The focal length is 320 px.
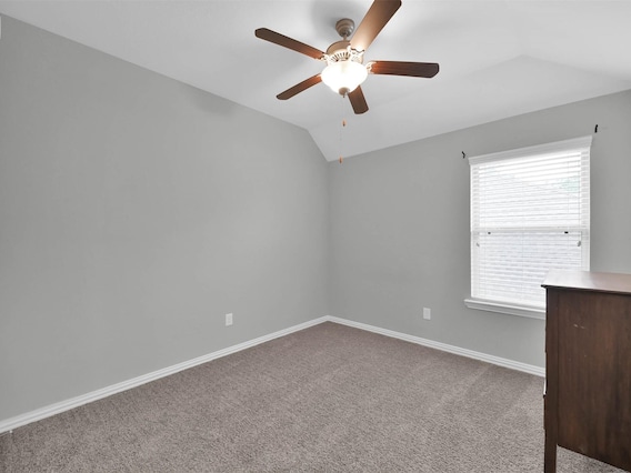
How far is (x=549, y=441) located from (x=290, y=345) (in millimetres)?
2439

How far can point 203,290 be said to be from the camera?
3076mm

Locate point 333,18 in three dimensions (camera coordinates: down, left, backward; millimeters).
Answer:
(-1395, -118, -2020)

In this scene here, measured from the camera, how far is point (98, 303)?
2434 millimetres

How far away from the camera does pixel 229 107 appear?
3.27 meters

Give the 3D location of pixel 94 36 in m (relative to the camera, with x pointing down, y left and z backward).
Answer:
(-1.43, 1.57, -2.27)

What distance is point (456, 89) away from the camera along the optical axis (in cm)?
284

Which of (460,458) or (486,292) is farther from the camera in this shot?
(486,292)

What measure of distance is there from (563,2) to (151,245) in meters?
3.20

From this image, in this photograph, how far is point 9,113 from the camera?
206 centimetres

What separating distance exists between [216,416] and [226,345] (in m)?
1.13

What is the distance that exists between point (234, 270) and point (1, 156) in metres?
1.95

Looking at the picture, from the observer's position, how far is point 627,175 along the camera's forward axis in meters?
2.35

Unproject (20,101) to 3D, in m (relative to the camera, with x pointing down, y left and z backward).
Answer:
(-0.89, 1.94, -2.10)

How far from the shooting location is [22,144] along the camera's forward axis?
6.91 feet

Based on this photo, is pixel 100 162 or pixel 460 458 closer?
pixel 460 458

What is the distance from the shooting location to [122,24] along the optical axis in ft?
7.07

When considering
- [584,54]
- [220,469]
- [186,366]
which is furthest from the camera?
[186,366]

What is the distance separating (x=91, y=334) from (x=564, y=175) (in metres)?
3.96

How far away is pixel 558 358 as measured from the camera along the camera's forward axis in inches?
54.6

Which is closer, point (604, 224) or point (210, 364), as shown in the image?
point (604, 224)

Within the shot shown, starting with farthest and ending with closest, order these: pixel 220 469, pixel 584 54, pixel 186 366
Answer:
pixel 186 366 > pixel 584 54 > pixel 220 469

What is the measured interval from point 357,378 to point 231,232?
1.86m
